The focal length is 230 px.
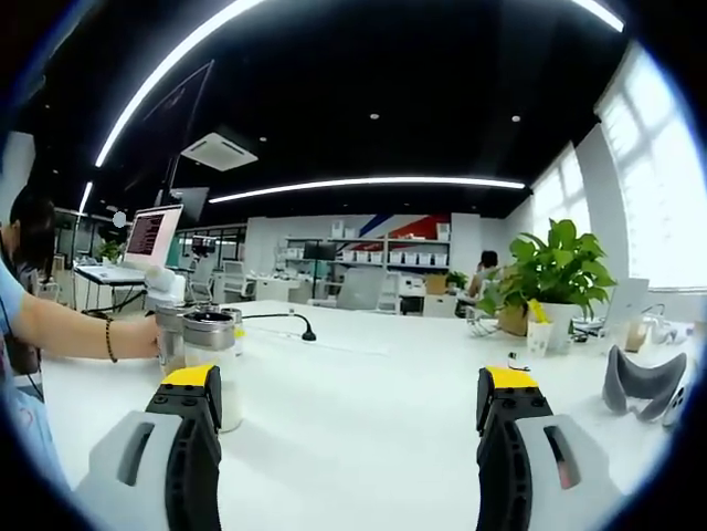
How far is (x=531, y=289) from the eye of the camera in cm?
51.7

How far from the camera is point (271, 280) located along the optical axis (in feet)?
11.66

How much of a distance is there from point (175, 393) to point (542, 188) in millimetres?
4383

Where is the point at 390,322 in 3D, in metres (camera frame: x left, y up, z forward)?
(-0.156, -0.228, 0.890)

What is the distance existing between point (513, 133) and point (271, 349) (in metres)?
3.37

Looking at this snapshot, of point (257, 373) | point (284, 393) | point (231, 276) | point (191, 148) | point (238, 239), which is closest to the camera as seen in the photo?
point (284, 393)

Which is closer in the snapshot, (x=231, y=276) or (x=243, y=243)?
(x=231, y=276)

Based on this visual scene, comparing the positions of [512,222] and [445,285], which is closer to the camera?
[445,285]

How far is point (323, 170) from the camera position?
380.4 centimetres

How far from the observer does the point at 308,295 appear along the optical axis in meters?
4.33

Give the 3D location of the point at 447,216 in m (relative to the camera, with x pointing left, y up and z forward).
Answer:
(-2.269, 1.134, 5.045)

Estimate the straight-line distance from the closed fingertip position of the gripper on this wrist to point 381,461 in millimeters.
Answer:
133

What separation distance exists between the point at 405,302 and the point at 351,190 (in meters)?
2.77

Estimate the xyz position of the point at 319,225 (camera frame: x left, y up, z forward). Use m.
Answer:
(0.770, 0.976, 5.660)

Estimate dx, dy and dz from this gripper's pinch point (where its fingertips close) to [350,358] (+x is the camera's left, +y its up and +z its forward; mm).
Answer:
(12, -142, 333)

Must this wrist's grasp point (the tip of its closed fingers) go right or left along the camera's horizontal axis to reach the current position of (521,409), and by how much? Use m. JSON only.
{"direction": "right", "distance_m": 0.054}

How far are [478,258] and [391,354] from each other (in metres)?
4.97

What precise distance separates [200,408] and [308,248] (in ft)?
13.97

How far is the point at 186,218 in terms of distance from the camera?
1597 mm

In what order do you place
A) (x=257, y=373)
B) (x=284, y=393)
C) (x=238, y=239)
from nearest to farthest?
(x=284, y=393)
(x=257, y=373)
(x=238, y=239)

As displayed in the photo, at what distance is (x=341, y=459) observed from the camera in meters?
0.16

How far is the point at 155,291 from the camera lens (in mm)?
259

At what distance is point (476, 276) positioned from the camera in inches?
94.02

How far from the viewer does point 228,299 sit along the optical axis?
359.4 cm

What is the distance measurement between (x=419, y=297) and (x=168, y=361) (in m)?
3.07

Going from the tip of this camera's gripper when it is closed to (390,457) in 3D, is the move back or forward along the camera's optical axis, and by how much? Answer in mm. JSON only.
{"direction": "forward", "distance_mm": 36}

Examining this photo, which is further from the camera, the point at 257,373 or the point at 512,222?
the point at 512,222
